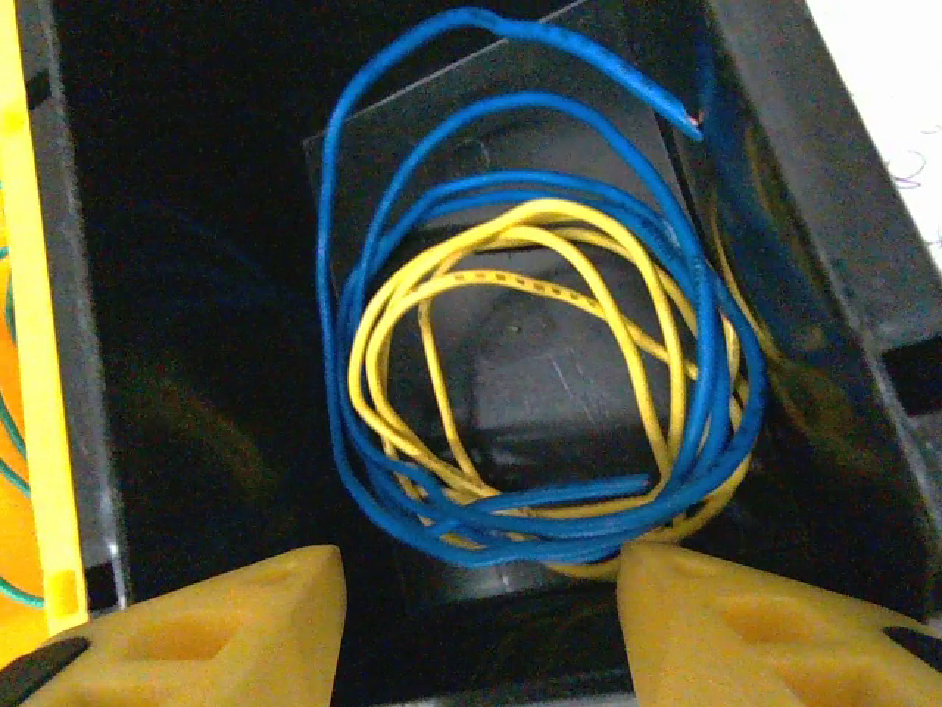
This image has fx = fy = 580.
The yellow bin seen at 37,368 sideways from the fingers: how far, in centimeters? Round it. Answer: Looks like 8 cm left.
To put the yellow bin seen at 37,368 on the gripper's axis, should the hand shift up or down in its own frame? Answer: You'd move up.
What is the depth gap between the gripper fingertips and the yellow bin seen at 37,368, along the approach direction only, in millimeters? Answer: Estimated 19 mm.
